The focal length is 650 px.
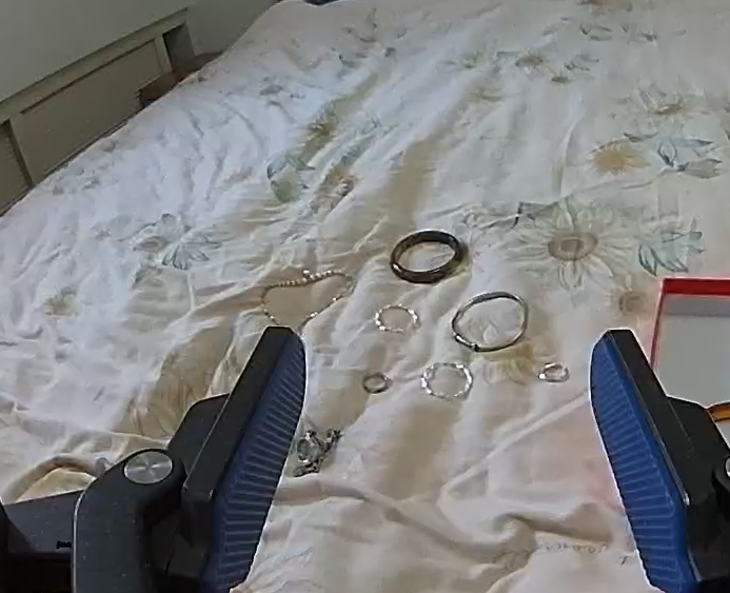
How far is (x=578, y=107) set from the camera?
0.90 metres

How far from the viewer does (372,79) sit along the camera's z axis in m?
1.23

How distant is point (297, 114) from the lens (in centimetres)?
114.7

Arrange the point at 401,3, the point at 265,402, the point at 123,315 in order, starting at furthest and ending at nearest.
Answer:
the point at 401,3 → the point at 123,315 → the point at 265,402

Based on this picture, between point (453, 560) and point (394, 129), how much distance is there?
2.412 ft

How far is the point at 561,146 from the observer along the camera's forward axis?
81.4cm

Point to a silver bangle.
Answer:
(491, 319)

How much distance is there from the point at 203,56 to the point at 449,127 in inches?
69.50

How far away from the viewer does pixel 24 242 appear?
969 millimetres

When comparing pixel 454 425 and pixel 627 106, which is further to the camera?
pixel 627 106

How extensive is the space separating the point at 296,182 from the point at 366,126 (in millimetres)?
201

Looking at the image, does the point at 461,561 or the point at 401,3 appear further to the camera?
the point at 401,3

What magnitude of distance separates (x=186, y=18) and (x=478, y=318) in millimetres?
2255

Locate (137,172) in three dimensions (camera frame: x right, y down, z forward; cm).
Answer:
(-41.9, -21.1, 112.1)

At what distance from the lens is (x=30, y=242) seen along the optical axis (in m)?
0.96

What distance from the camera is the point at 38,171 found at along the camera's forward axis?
5.876ft

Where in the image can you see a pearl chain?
(307, 291)

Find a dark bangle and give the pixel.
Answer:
(428, 254)

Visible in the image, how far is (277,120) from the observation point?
45.01 inches

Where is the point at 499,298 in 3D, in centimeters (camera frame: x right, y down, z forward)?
(12.3, 0.3, 58.9)
